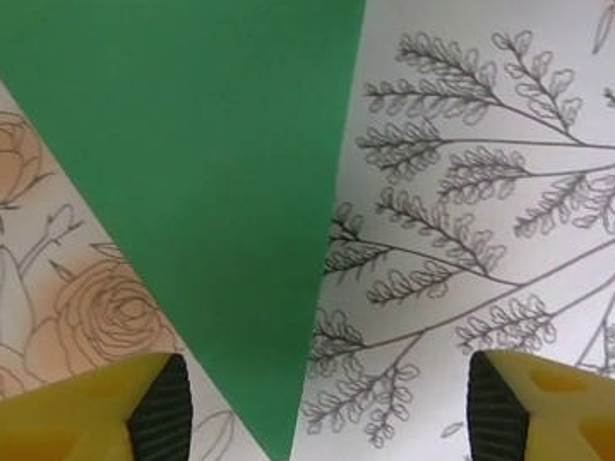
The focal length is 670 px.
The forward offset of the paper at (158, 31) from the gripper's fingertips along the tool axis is 46mm.
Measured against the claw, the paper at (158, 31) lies left.
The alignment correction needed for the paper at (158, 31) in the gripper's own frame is 30mm to the left and 36mm up.
